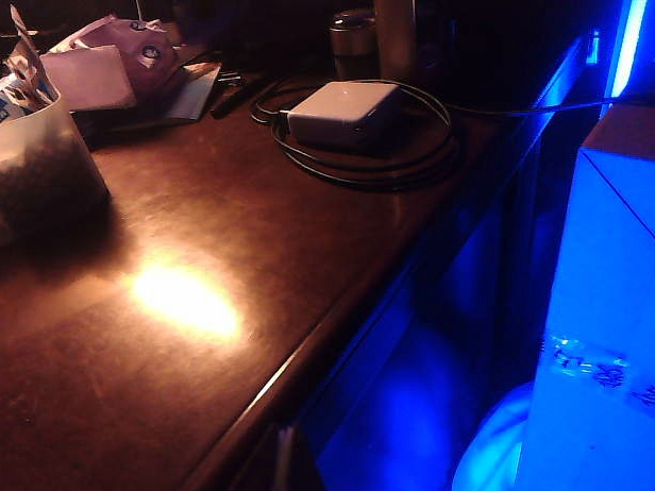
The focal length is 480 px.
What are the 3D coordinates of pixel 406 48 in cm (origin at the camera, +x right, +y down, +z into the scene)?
(7.4, -18.5, 45.4)

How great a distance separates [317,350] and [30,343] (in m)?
0.169

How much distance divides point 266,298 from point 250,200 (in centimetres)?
11.7

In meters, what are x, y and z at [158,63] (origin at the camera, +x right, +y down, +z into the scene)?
(-0.192, -0.208, 0.555)

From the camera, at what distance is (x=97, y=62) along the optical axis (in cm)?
50.5

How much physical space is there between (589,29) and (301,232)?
505mm

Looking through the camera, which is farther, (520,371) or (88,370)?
(520,371)

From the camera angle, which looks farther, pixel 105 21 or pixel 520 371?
pixel 520 371

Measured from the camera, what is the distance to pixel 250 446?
0.208 m

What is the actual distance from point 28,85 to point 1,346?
0.198m

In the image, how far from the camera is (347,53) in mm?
510

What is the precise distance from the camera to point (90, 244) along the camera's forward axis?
35.7 cm

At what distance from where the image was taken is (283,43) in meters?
0.673

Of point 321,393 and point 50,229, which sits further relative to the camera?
point 50,229

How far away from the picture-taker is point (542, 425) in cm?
45.9

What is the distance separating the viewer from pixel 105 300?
0.983 ft

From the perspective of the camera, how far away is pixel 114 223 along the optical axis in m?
0.376
